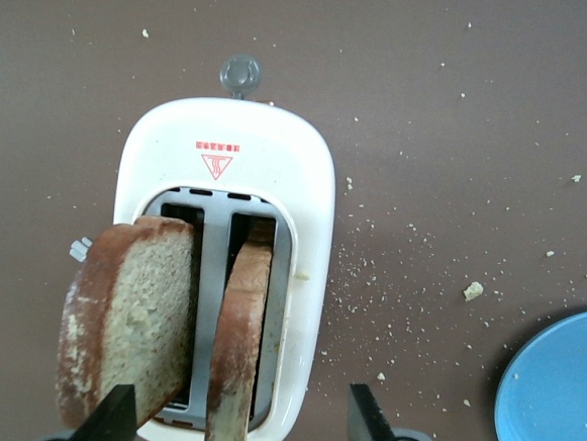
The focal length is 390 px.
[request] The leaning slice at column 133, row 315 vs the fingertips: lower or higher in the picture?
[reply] higher
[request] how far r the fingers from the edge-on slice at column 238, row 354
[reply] 0.7 inches
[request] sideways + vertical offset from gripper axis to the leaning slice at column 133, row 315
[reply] left: 2.0 inches and up: 1.2 inches
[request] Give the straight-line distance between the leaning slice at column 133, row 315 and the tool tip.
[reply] 2.4 inches
